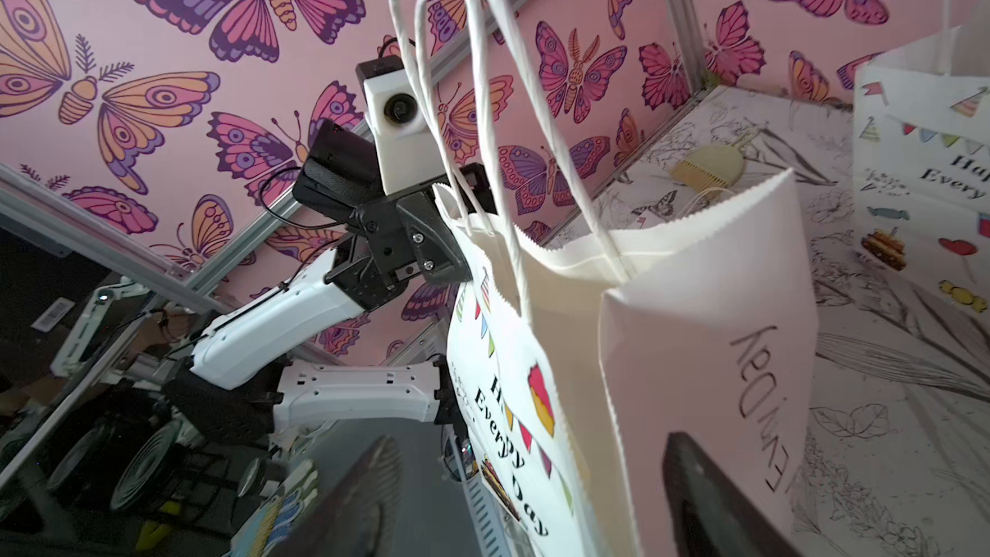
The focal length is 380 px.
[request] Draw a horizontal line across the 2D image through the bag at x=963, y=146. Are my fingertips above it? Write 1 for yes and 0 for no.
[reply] 0
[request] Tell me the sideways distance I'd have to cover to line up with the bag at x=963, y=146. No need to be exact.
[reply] Right: 35 centimetres
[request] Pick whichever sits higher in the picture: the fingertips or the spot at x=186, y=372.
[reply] The spot at x=186, y=372
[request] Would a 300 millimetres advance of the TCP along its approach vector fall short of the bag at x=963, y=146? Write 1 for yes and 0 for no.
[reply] 0
